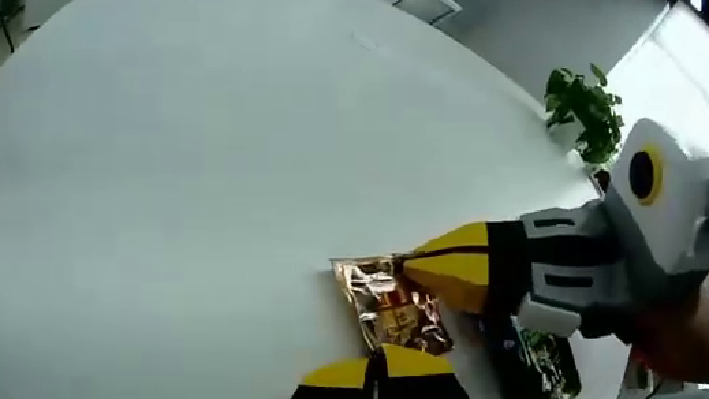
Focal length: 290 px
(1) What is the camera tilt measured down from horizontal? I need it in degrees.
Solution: 43 degrees
